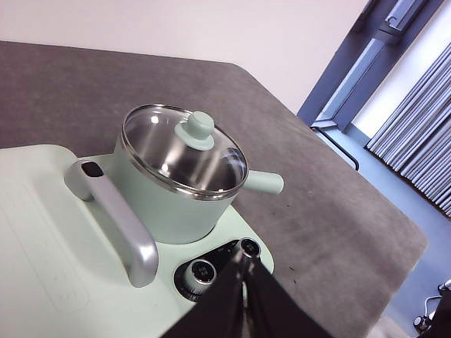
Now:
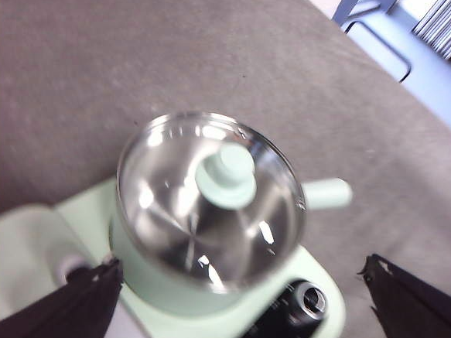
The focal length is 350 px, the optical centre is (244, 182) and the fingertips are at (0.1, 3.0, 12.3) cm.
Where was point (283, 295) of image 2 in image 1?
[227, 245]
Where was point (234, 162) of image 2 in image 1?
[202, 120]
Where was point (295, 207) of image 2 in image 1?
[239, 168]
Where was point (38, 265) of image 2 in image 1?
[55, 172]
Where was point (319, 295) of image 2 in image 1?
[254, 245]
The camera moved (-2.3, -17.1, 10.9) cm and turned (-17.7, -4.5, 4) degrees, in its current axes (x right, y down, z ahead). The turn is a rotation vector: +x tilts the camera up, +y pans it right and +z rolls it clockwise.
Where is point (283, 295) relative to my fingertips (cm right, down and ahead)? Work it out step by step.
In image 1: (227, 245)
Lens distortion: small
Without the rotation = (227, 245) rotated by (17.7, 4.5, -4) degrees = (255, 136)
Disparity in y = 136 − 295 = -159 px
Pixels from centre = 136 − 182 = -46 px
Depth = (focal length × move down − pixels from centre × move ahead) ÷ disparity = (350 × (-17.1) − (-46) × 10.9) ÷ (-159) = (-5985 − (-501.4)) ÷ (-159) = -5483.6 ÷ (-159) = 34.5 cm
Right of the camera = (x − centre x) × depth ÷ focal length = (283 − 244) × 34.5 ÷ 350 = 3.8 cm
Down from the camera = (y − centre y) × depth ÷ focal length = (295 − 182) × 34.5 ÷ 350 = 11.1 cm
Offset = (right, down, depth) − fingertips = (3.8, 11.1, 34.5) − (0.1, 3.0, 12.3) = (3.7, 8.1, 22.2) cm
Is that point where the fingertips would close? no
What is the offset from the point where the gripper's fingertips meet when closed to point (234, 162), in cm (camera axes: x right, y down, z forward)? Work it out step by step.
In image 1: (202, 120)
Lens distortion: small
Without the rotation = (202, 120) rotated by (17.7, 4.5, -4) degrees = (218, 1)
Disparity in y = 1 − 162 = -161 px
Pixels from centre = 1 − 182 = -181 px
Depth = (focal length × move down − pixels from centre × move ahead) ÷ disparity = (350 × (-17.1) − (-181) × 10.9) ÷ (-161) = (-5985 − (-1972.9)) ÷ (-161) = -4012.1 ÷ (-161) = 24.9 cm
Right of the camera = (x − centre x) × depth ÷ focal length = (234 − 244) × 24.9 ÷ 350 = -0.7 cm
Down from the camera = (y − centre y) × depth ÷ focal length = (162 − 182) × 24.9 ÷ 350 = -1.4 cm
Offset = (right, down, depth) − fingertips = (-0.7, -1.4, 24.9) − (0.1, 3.0, 12.3) = (-0.8, -4.4, 12.6) cm
Is that point where the fingertips would close? no
